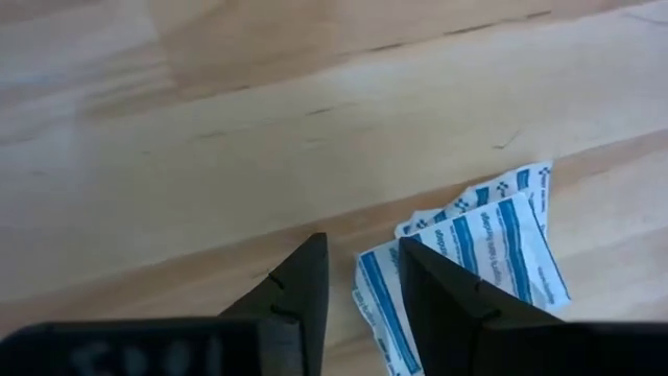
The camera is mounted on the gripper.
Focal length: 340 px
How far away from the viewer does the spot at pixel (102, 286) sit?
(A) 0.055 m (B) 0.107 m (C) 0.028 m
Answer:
(B)
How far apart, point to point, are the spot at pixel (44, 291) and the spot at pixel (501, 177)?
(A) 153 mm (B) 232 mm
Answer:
(A)
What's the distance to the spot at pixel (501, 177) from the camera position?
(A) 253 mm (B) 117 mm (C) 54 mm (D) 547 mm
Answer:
(B)
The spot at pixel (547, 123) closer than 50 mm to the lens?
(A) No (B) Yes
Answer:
(A)
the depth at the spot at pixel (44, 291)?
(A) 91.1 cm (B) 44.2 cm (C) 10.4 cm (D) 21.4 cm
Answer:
(C)
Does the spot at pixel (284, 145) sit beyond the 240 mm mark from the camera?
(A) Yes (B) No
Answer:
(B)
